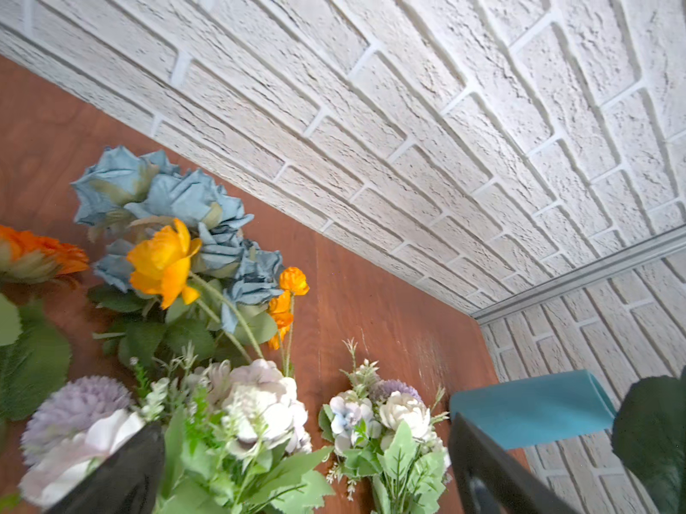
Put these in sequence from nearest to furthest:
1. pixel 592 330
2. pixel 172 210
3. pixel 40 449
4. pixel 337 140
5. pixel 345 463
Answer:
pixel 40 449 → pixel 172 210 → pixel 345 463 → pixel 337 140 → pixel 592 330

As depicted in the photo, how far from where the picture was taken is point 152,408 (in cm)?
17.1

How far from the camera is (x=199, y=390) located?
0.572ft

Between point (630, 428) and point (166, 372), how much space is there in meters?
0.405

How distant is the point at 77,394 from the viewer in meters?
0.172

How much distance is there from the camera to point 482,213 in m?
0.602

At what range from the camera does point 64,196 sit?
0.263 m

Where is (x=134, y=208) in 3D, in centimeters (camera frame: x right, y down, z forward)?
(-17.9, -3.9, 22.8)

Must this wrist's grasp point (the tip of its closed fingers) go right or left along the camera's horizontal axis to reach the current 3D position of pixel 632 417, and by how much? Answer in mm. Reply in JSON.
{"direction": "right", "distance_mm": 271}

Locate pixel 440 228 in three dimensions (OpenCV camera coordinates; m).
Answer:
(0.193, -0.052, 0.623)

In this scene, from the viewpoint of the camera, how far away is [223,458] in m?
0.174

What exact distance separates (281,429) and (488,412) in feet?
1.432

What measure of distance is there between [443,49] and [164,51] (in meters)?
0.335

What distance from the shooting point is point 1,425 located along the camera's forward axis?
0.165 m

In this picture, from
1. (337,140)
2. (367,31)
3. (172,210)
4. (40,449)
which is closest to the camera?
(40,449)

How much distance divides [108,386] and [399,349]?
17.80 inches

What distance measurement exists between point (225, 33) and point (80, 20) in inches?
6.13

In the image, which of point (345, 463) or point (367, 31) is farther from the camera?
point (367, 31)

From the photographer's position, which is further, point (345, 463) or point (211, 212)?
point (345, 463)

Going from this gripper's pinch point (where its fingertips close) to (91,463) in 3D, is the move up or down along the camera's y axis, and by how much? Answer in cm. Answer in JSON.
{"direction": "down", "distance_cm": 4.8}

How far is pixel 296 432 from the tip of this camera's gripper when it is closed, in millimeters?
179

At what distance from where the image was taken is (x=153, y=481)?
7.7cm

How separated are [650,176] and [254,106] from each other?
0.670 metres

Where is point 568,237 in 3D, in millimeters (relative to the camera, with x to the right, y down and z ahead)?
(475, -37, 684)

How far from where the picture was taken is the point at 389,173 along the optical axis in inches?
19.86

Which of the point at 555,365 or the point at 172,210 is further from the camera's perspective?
the point at 555,365

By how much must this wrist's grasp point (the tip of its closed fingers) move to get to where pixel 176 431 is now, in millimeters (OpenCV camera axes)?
(-90, 45, 70)
